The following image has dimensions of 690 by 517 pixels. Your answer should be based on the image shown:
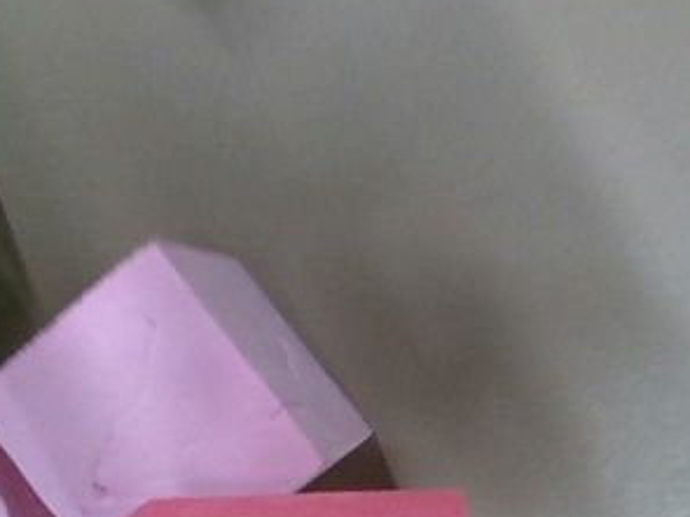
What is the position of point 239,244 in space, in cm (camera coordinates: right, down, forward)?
(-3.0, -0.4, 26.0)

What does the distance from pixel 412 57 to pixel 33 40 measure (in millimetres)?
114

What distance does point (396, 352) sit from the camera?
0.248 meters

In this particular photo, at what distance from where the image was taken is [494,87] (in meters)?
0.248

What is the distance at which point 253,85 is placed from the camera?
0.262m

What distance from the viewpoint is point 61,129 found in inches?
10.78

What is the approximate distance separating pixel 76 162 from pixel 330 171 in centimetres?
7.8

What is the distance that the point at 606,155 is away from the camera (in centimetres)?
24.1

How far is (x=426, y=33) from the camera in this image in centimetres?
25.3

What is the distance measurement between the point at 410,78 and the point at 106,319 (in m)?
0.106

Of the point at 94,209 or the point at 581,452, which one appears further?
the point at 94,209

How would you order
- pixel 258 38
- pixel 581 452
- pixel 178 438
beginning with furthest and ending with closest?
pixel 258 38, pixel 581 452, pixel 178 438

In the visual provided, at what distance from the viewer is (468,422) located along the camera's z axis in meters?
0.243

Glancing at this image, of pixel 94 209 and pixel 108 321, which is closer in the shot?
pixel 108 321

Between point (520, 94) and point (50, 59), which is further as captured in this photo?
point (50, 59)

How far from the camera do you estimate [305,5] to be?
10.26 inches

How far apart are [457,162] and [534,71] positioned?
1.23 inches

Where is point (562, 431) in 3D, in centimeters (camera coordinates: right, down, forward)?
(5.8, 4.6, 23.7)

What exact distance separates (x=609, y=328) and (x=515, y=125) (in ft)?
0.195

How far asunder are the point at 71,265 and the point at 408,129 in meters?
0.107

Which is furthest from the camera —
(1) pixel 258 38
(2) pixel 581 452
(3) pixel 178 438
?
(1) pixel 258 38

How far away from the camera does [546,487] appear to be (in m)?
0.237

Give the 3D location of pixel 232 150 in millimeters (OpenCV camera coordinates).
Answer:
(-32, -30, 262)
